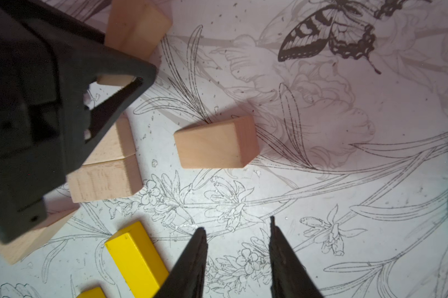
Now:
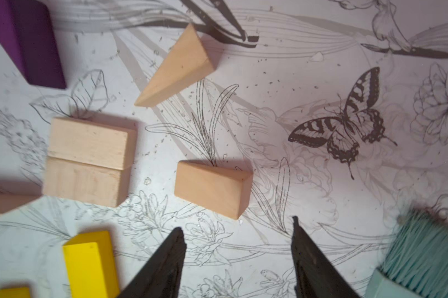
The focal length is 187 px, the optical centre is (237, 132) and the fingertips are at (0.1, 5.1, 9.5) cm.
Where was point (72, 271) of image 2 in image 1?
[120, 264]
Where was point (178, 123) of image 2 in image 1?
[159, 95]
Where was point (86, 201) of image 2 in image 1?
[107, 197]
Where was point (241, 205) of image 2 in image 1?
[243, 149]
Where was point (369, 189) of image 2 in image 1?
[408, 76]
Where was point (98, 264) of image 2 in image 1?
[138, 252]
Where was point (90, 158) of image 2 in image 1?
[94, 157]
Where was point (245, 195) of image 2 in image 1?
[246, 139]
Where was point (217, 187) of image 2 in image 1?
[214, 142]
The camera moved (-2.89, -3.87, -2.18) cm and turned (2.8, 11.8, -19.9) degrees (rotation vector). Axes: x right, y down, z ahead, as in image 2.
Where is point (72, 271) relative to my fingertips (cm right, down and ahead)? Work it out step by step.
Same point in image 1: (120, 264)
Lens distortion: small
Corrected for the turn = (120, 264) rotated by (-2.8, -11.8, 19.9) degrees = (-1, 240)
Disparity in x = -1 - 72 = -73 px
Pixels from centre = -1 - 237 = -238 px
Depth = (focal length × move right - pixels from centre × move ahead) / disparity = (187 × (-2.89) - (-238) × (-2.18)) / (-73) = (-540.43 - 518.84) / (-73) = -1059.27 / (-73) = 14.5 cm
Right of the camera ≈ -12.8 cm
Down from the camera ≈ 10.1 cm
Offset = (right, down, depth) - fingertips = (-12.8, 10.1, 14.5) - (0.1, 5.1, 9.5) = (-12.9, 5.0, 5.0) cm
If I closed now, would that point be between the fingertips? no
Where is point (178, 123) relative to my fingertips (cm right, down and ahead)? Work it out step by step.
Same point in image 1: (159, 95)
Lens distortion: small
Corrected for the turn = (159, 95) rotated by (-2.8, -11.8, 19.9) degrees = (129, 67)
Disparity in y = 67 - 123 = -56 px
Pixels from centre = 67 - 132 = -65 px
Depth = (focal length × move down - pixels from centre × move ahead) / disparity = (187 × (-3.87) - (-65) × (-2.18)) / (-56) = (-723.69 - 141.7) / (-56) = -865.39 / (-56) = 15.5 cm
Right of the camera = (x - centre x) × depth / focal length = (178 - 237) × 15.5 / 187 = -4.9 cm
Down from the camera = (y - centre y) × depth / focal length = (123 - 132) × 15.5 / 187 = -0.7 cm
Offset = (right, down, depth) - fingertips = (-4.9, -0.7, 15.5) - (0.1, 5.1, 9.5) = (-5.0, -5.8, 6.0) cm
If I closed now, would that point be between the fingertips? no
